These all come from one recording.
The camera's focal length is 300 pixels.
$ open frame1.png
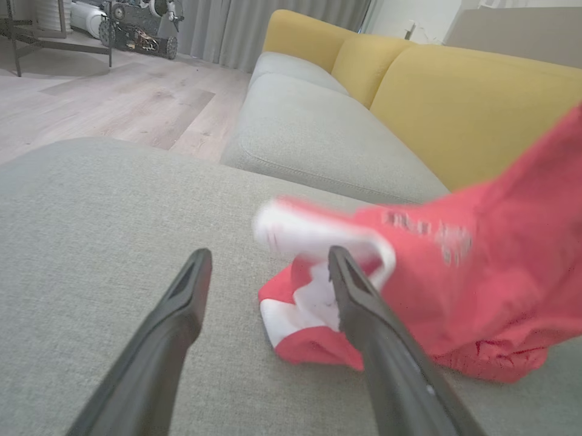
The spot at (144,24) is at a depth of 2667 mm.
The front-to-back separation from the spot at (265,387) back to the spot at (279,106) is 691 mm.
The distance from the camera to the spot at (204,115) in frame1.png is 1720 mm.
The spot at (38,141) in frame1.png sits 979 mm from the camera.
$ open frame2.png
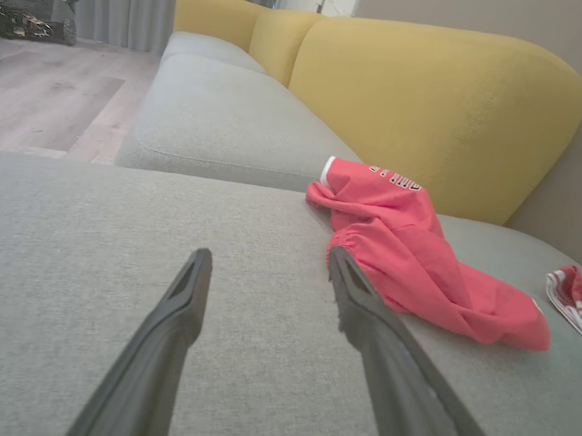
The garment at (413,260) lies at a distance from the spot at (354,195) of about 105 mm.
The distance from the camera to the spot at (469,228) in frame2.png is 514 mm.
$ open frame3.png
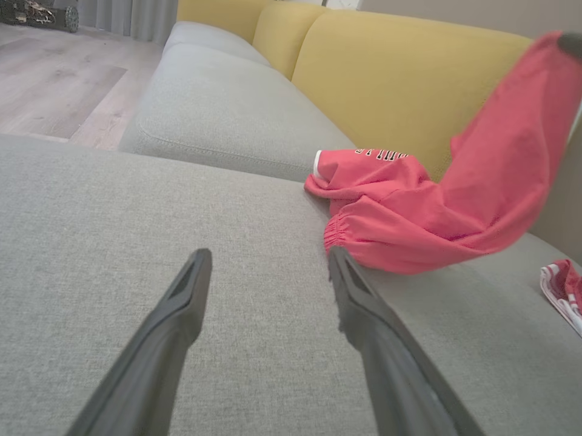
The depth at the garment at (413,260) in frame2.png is 246 mm.
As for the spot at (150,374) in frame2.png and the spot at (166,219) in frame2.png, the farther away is the spot at (166,219) in frame2.png.
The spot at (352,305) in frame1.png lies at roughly 82 mm from the camera.
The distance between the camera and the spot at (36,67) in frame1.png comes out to 1588 mm.
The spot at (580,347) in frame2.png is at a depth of 307 mm.
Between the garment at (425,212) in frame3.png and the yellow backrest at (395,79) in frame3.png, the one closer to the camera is the garment.
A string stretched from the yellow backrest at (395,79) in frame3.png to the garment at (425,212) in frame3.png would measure 650 mm.
